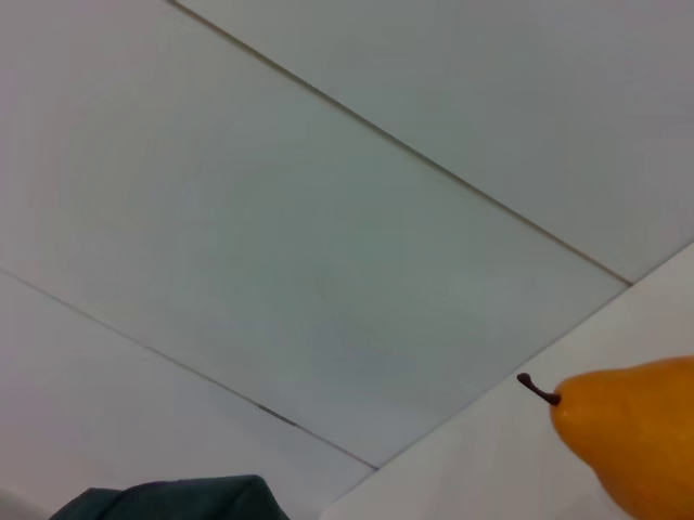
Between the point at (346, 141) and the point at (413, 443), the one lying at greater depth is the point at (413, 443).
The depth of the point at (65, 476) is 87 cm.
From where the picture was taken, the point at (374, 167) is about 41 cm away.
